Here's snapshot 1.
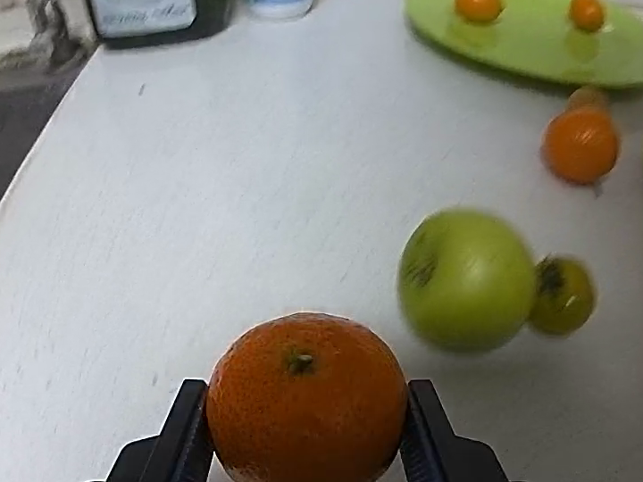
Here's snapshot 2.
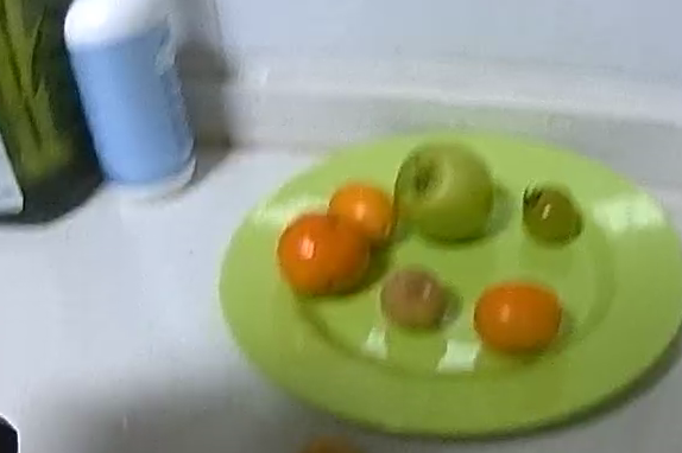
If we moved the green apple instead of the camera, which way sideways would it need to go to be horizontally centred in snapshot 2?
Left

